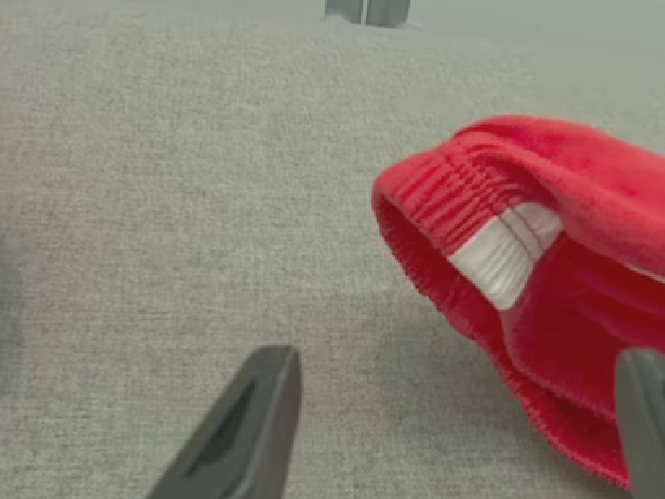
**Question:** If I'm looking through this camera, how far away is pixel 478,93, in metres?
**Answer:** about 0.368 metres

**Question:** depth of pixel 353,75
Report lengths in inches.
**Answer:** about 14.6 inches

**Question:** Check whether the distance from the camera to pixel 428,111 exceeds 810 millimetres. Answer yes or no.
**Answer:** no

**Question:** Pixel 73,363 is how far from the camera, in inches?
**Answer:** about 8.6 inches

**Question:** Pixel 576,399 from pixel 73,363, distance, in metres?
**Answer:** about 0.131 metres

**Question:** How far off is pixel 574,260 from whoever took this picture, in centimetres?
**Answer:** about 17.0 centimetres

